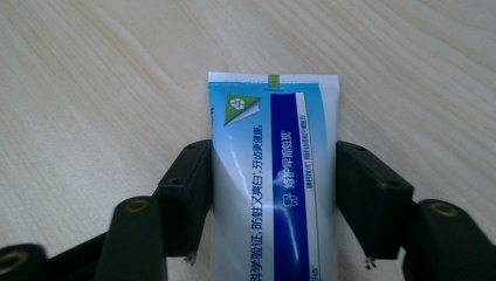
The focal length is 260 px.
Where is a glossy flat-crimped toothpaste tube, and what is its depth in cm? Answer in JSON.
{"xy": [274, 110], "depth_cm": 10.5}
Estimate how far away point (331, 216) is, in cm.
8.2
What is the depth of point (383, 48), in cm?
12.8
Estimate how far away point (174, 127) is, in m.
0.117
